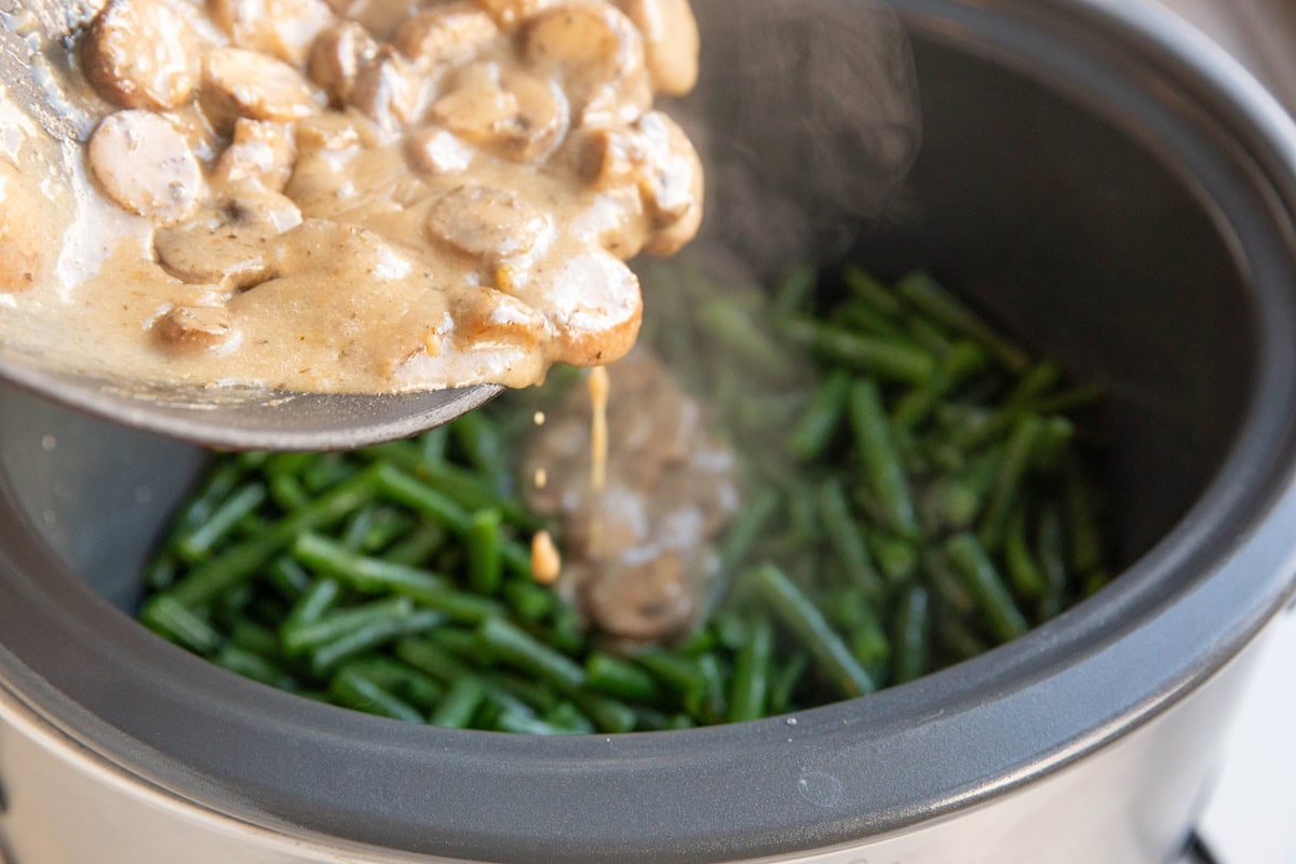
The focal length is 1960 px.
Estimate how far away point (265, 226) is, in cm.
36.5
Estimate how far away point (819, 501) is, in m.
0.507
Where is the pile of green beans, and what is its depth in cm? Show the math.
Location: (808, 561)
Edges: (147, 619), (1080, 463)
Apparent span = √((1080 - 147)² + (619 - 463)²) = 946 px
Real span ≈ 23.7 cm
Depth = focal length × real span / apparent span = 1960 × 23.7 / 946 = 49.1 cm
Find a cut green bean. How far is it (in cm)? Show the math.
Location: (881, 459)
Edges: (855, 381), (907, 537)
Apparent span = √((907 - 855)² + (537 - 381)²) = 164 px
Real span ≈ 4.2 cm
Depth = focal length × real span / apparent span = 1960 × 4.2 / 164 = 50.2 cm
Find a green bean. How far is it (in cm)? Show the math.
Location: (270, 541)
Edges: (174, 598), (374, 480)
Apparent span = √((374 - 174)² + (598 - 480)²) = 232 px
Real span ≈ 5.7 cm
Depth = focal length × real span / apparent span = 1960 × 5.7 / 232 = 48.2 cm
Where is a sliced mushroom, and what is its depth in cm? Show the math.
Location: (227, 242)
Edges: (162, 266), (300, 215)
Apparent span = √((300 - 162)² + (266 - 215)²) = 147 px
Real span ≈ 2.7 cm
Depth = focal length × real span / apparent span = 1960 × 2.7 / 147 = 36.0 cm
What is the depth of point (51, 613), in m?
0.365
